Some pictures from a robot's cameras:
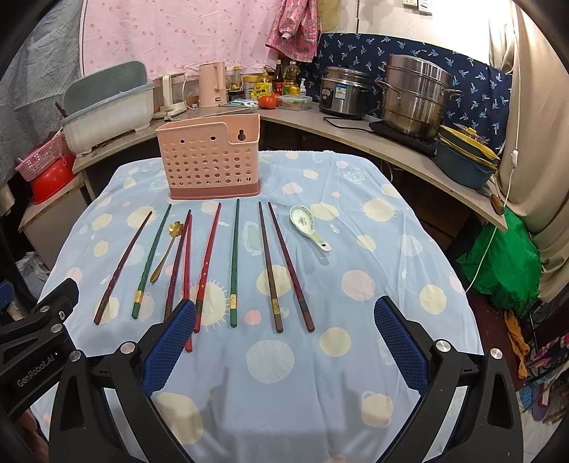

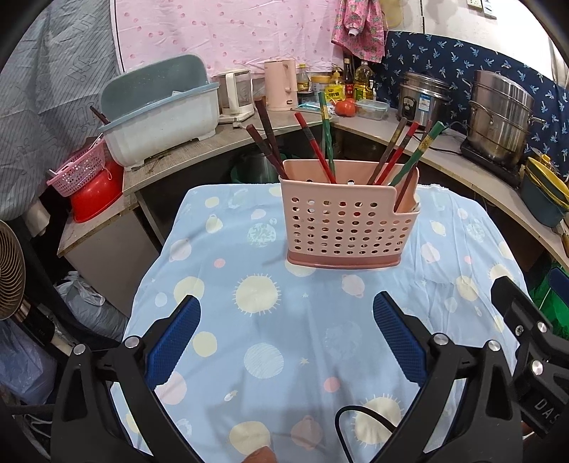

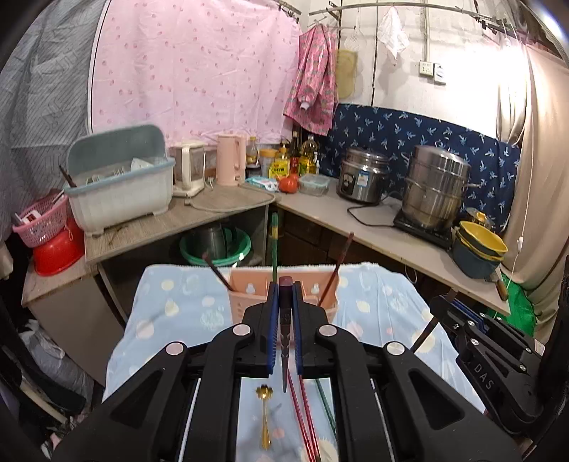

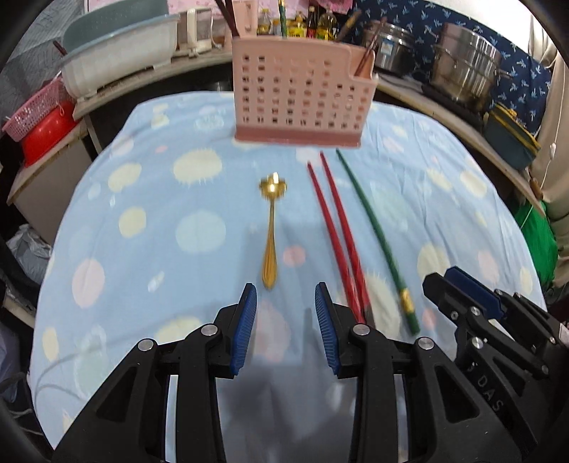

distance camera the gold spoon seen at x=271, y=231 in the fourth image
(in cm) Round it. About 20 centimeters from the camera.
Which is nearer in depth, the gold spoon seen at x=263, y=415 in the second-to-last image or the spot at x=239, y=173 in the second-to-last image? It looks like the gold spoon seen at x=263, y=415 in the second-to-last image is nearer.
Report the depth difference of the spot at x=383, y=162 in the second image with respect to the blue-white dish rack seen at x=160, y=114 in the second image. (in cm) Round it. Close to -23 centimeters.
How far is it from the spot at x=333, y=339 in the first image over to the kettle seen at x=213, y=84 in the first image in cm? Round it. Around 115 centimeters, point to point.
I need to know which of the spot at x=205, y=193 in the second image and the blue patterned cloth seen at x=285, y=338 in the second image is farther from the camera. The spot at x=205, y=193 in the second image is the more distant one.
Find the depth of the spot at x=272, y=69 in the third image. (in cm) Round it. It's about 107 centimeters away.
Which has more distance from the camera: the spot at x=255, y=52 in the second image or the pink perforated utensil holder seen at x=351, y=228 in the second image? The spot at x=255, y=52 in the second image, by depth.
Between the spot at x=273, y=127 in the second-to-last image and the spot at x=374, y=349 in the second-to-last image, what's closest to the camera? Closer: the spot at x=374, y=349 in the second-to-last image
